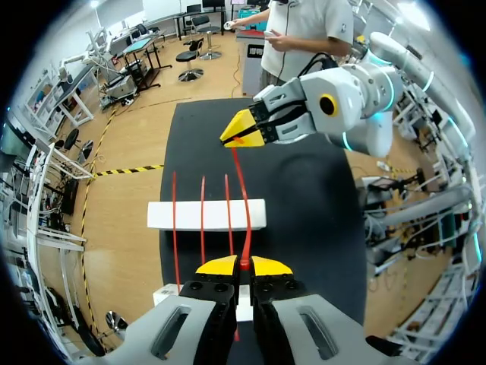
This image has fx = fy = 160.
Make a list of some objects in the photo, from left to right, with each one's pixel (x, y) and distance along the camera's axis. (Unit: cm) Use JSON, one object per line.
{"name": "white rectangular block", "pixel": [159, 214], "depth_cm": 32.9}
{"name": "black desk", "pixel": [314, 227], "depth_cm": 45.6}

